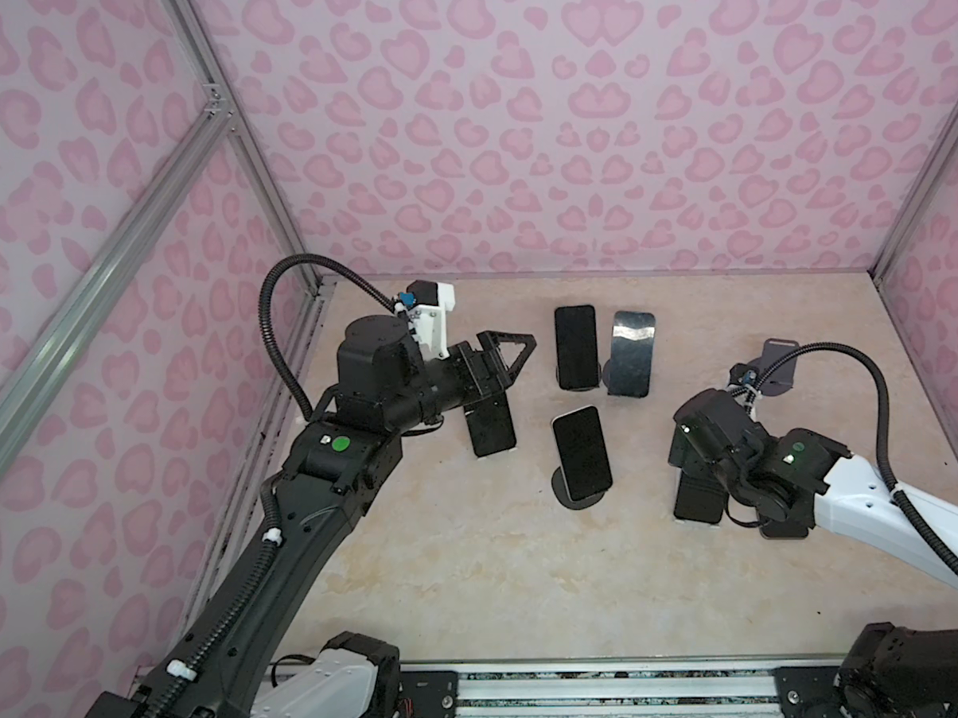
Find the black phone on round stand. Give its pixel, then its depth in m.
(579, 436), 0.837 m
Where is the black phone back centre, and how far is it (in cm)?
(576, 329), 99.5 cm
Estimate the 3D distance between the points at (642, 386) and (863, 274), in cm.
58.1
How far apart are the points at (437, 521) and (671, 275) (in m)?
0.676
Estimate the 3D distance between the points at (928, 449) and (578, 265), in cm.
71.3
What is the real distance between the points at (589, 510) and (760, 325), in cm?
50.7
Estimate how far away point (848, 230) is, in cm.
119.4
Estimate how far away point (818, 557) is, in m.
0.869
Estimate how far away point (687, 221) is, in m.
1.170
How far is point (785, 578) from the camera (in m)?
0.853
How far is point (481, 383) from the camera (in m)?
0.629
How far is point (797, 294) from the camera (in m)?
1.209
